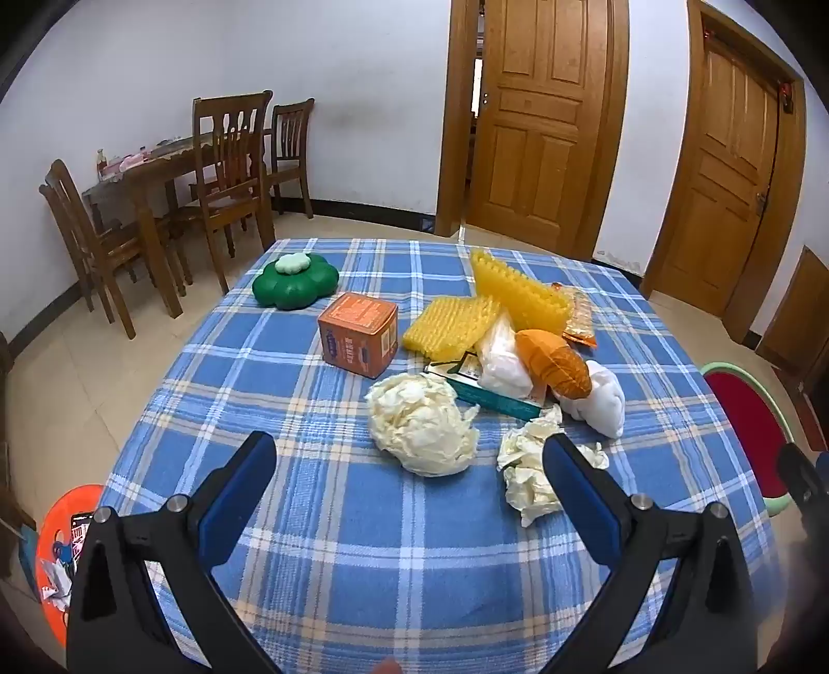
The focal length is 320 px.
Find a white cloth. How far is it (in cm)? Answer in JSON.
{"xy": [604, 397], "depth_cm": 17.8}
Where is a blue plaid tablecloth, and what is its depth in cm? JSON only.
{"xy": [337, 519], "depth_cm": 15.9}
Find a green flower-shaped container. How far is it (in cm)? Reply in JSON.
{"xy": [296, 280], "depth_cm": 30.9}
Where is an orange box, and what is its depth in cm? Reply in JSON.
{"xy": [359, 332], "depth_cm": 22.2}
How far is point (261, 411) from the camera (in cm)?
21.5
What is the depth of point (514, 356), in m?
0.202
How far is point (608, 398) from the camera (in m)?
0.177
